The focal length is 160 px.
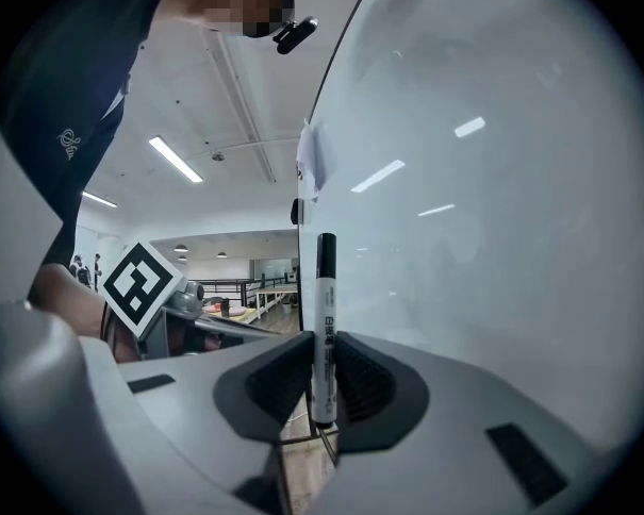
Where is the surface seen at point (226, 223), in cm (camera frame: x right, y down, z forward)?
(-214.9, -74.4, 327.1)

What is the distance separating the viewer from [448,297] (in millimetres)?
111

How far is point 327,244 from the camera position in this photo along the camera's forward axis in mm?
135

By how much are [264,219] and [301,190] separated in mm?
2964

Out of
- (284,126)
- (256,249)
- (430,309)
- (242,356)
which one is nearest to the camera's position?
(242,356)

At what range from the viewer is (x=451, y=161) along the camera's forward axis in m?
0.10

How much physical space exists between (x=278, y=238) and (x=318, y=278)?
474.6 centimetres

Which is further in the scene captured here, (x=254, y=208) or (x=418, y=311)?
(x=254, y=208)

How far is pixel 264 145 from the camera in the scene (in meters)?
2.34

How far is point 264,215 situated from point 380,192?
356.2 cm

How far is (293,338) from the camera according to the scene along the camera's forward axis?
0.318ft

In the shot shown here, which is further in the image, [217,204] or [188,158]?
[217,204]

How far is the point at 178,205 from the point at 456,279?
4.83m

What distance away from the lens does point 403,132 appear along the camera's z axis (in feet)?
0.46

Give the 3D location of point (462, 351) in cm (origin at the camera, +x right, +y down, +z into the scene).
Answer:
(11.1, 7.5, 9.2)

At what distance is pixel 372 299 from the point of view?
0.22 meters

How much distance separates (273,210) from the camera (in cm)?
341.0

